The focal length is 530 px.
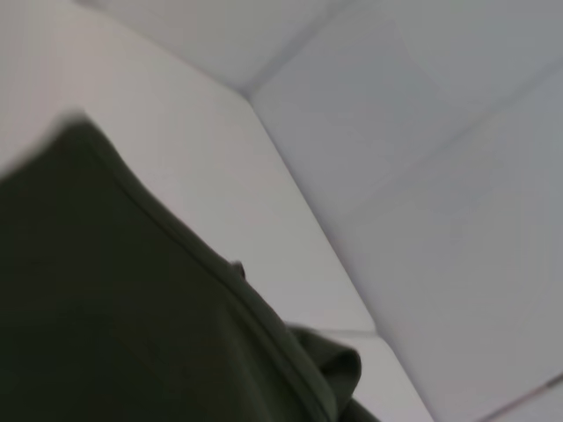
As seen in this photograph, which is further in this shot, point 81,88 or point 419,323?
point 419,323

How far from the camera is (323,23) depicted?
3.450 feet

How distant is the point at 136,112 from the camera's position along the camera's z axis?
710 millimetres

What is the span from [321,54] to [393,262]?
0.435 meters

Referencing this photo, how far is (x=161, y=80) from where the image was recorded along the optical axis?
84.6cm

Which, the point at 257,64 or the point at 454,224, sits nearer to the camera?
the point at 454,224

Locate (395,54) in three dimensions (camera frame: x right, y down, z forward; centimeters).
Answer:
(21.2, -28.4, 95.4)

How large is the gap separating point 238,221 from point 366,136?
0.345 metres

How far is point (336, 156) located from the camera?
0.990m

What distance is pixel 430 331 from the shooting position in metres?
0.830

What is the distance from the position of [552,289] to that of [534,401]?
0.503ft

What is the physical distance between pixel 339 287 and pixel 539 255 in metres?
0.292

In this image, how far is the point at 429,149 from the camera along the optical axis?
887 millimetres

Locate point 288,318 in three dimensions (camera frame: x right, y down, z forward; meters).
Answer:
(0.015, 0.129, 0.661)

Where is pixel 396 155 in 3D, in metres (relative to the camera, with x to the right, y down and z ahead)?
(0.207, -0.102, 0.920)

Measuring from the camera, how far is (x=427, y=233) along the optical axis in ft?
2.831

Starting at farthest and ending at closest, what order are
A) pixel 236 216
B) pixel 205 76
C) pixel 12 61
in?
1. pixel 205 76
2. pixel 236 216
3. pixel 12 61

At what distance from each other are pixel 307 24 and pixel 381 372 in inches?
26.87

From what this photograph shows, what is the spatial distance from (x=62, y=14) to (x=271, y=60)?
472 millimetres

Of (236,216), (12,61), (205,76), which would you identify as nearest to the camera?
(12,61)

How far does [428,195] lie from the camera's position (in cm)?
87.4

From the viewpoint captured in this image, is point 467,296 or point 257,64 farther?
point 257,64

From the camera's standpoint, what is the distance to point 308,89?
1.049m
